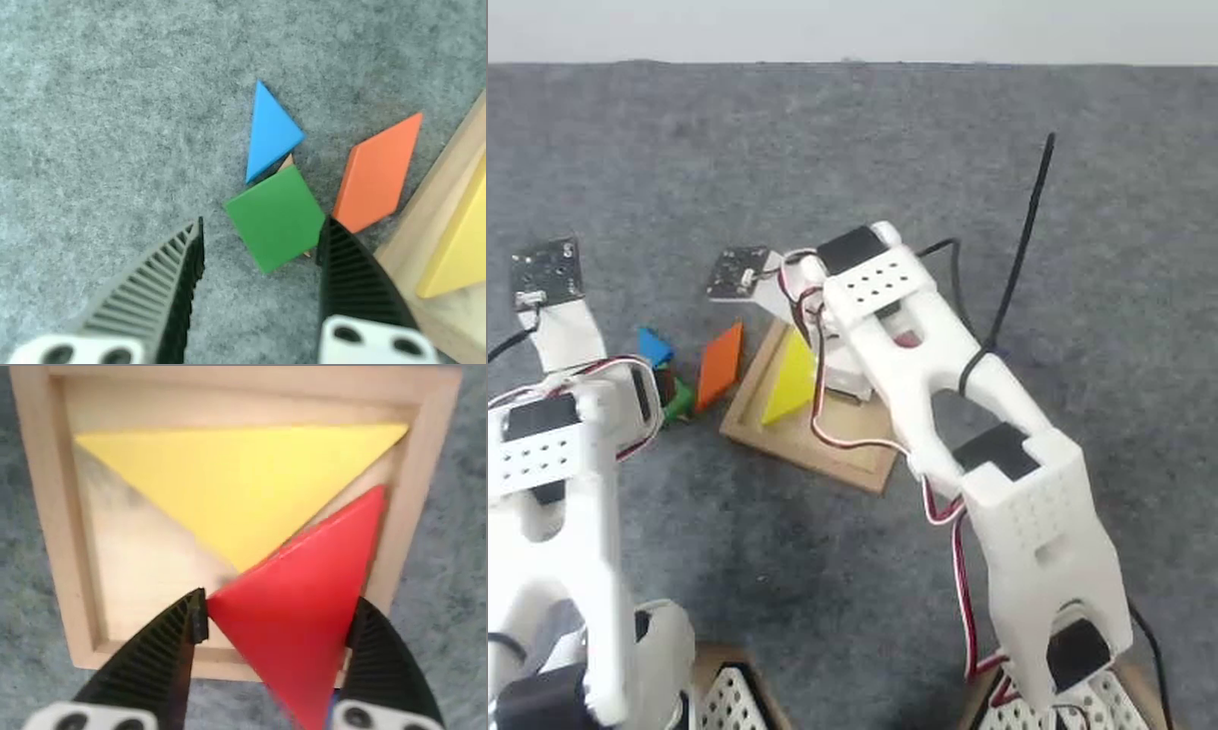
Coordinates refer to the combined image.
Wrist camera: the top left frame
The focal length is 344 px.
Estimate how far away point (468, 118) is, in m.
0.153
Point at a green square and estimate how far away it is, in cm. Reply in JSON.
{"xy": [276, 215], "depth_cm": 13.4}
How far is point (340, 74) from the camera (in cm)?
15.1
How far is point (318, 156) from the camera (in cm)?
15.0
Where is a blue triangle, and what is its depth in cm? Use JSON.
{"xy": [269, 132], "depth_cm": 14.0}
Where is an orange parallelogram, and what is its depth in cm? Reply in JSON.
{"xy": [376, 173], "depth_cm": 14.3}
